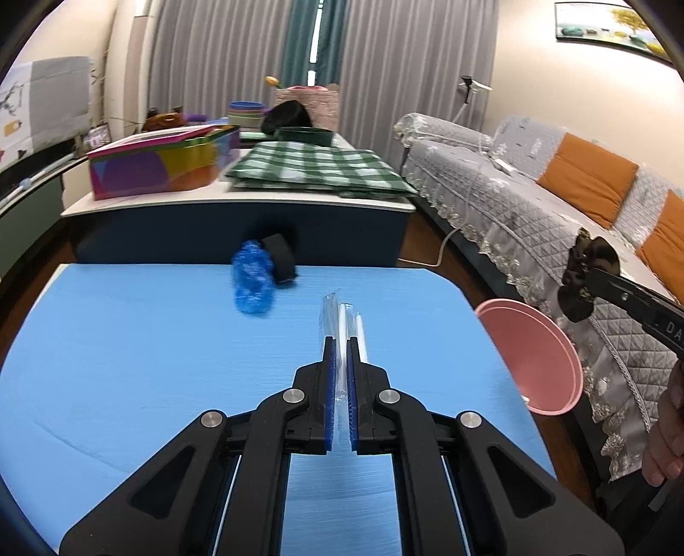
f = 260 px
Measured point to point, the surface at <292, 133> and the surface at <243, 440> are 60.5 cm apart.
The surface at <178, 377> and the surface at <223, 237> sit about 19.2 cm from each other.
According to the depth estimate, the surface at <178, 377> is 20.2 cm from the camera.
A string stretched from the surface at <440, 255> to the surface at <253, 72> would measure 186.0 cm.
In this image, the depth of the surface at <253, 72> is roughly 144.6 cm.
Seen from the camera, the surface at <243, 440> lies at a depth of 6.2 cm.
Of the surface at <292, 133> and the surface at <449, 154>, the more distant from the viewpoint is the surface at <449, 154>.
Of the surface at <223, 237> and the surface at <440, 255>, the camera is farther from the surface at <440, 255>.
